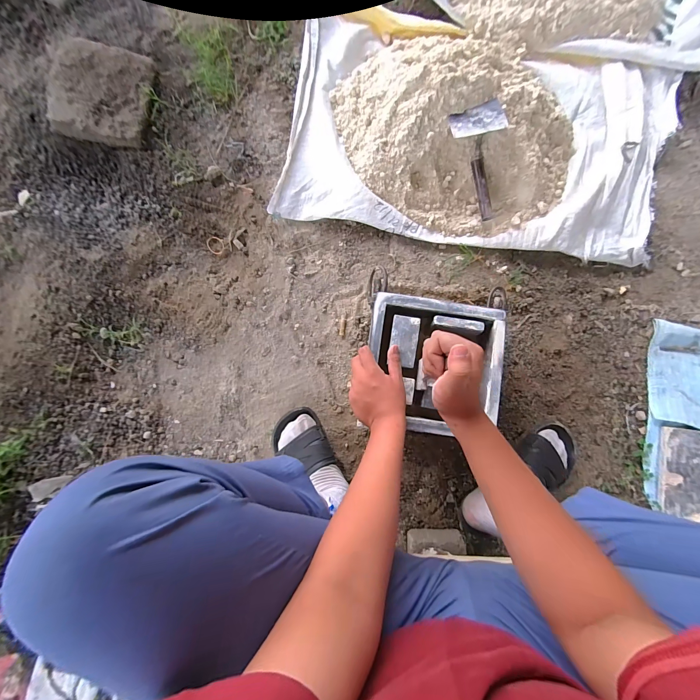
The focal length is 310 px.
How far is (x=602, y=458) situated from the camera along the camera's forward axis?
67.2cm

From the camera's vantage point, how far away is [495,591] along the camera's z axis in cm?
38.2

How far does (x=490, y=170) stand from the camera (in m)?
0.664

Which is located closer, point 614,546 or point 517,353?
point 614,546

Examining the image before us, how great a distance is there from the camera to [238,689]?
0.203m

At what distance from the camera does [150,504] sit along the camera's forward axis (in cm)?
23.3

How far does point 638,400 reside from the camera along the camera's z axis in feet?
2.246

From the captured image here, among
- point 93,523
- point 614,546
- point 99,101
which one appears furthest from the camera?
point 99,101

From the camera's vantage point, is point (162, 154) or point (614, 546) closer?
point (614, 546)

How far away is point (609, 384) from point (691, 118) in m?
0.657

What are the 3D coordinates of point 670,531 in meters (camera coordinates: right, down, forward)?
(0.422, 0.239, 0.405)

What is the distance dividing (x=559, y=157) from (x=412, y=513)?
85.4cm

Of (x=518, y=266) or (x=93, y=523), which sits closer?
(x=93, y=523)

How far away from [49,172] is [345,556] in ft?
3.355

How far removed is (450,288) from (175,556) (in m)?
0.654

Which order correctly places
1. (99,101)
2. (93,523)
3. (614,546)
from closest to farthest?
(93,523) → (614,546) → (99,101)

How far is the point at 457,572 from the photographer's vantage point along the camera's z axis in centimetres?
41.7

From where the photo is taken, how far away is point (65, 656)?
0.203m

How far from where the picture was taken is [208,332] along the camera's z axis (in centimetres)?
69.3

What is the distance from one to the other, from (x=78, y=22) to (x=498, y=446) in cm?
120.3

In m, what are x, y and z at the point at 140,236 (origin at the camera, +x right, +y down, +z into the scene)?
(-0.470, -0.255, 0.690)

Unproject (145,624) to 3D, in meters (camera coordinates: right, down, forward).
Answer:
(-0.151, 0.202, 0.227)

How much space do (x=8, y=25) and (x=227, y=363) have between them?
99.3 cm
